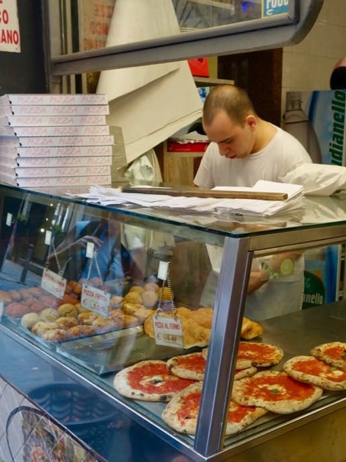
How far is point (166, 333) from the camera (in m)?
1.740
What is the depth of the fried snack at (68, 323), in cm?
188.8
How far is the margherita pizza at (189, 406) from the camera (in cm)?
132.9
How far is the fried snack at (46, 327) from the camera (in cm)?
191.6
